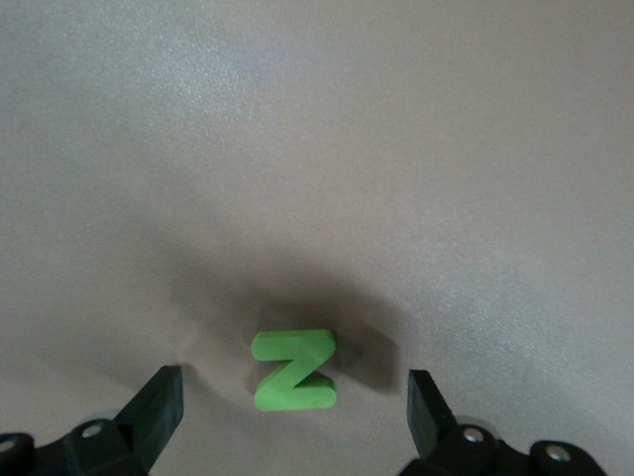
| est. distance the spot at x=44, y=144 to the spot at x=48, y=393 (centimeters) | 9.4 |
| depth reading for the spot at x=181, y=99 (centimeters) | 13.5 |
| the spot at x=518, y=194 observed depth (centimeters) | 14.7 |
